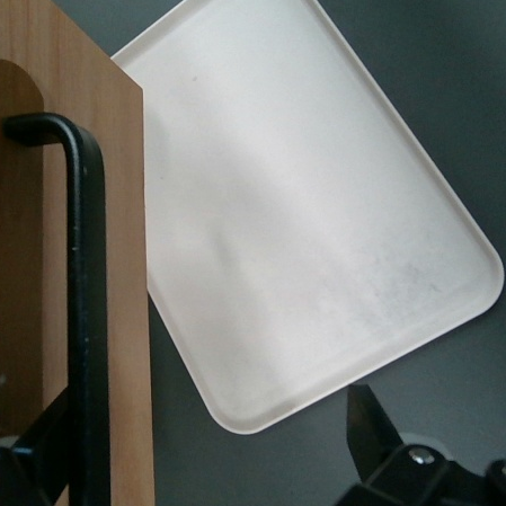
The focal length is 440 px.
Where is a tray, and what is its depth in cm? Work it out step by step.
Pixel: (314, 221)
Opposite edges: (178, 4), (373, 370)
Apparent size = √((373 - 178)² + (370 - 4)²) = 415 px
True size ≈ 38.6 cm
Distance from the camera = focal length · true size / apparent size = 440 · 38.6 / 415 = 40.9 cm
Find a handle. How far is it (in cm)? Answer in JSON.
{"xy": [85, 311], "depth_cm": 12.6}
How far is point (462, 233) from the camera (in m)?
0.344
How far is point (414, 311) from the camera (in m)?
0.350
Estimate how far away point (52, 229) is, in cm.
16.3
